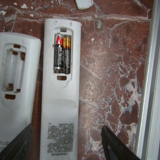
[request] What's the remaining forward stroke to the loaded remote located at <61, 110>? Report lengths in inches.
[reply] 0.9 inches
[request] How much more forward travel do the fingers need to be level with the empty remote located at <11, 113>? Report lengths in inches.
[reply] 0.7 inches
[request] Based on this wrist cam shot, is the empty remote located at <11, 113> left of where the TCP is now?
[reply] yes
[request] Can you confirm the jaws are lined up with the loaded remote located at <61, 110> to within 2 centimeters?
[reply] yes
